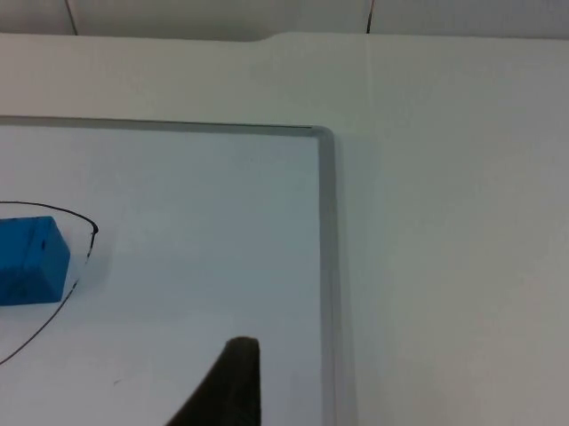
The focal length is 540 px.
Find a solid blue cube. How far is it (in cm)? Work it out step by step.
Pixel: (34, 250)
Opposite edges: (35, 217), (35, 303)
Size in pixels = 303 - 217 = 86 px
Actual size ~ 6.6 cm
Distance = focal length * actual size / size in pixels = 540 * 6.6 / 86 = 41.4 cm
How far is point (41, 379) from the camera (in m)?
0.39
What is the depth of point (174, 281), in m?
0.44
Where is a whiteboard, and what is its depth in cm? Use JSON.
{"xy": [216, 250], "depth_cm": 46.3}
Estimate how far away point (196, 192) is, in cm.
50.8
